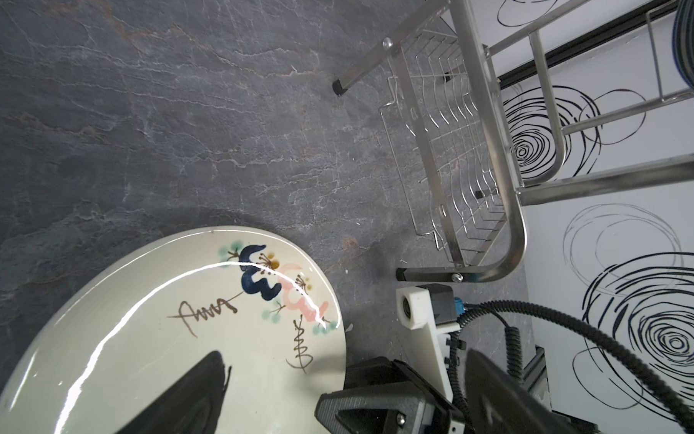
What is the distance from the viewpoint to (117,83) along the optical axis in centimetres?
16.6

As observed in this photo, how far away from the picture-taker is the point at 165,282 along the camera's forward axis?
156 millimetres

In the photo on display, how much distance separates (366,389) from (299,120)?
9.17 inches

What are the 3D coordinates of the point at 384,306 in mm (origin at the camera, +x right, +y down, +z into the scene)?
(44, 100, 309)

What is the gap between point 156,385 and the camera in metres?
0.153

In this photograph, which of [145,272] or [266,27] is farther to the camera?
[266,27]

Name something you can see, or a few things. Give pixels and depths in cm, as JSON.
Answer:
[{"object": "plate", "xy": [159, 340], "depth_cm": 15.5}, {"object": "steel dish rack", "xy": [498, 180], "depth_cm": 21.2}]

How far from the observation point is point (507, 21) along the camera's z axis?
60.6 cm

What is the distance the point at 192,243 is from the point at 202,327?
2.12 inches

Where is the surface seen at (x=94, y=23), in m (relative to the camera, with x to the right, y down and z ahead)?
(-0.159, -0.115, 0.162)

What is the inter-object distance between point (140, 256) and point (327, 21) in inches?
11.86

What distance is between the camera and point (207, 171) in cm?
19.6

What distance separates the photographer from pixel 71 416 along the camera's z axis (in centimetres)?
12.7

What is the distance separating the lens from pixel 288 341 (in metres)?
0.211

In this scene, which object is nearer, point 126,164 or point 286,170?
point 126,164

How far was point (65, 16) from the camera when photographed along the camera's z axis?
15.4 cm

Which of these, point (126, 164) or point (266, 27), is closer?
point (126, 164)

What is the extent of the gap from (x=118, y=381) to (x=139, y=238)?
7.5cm
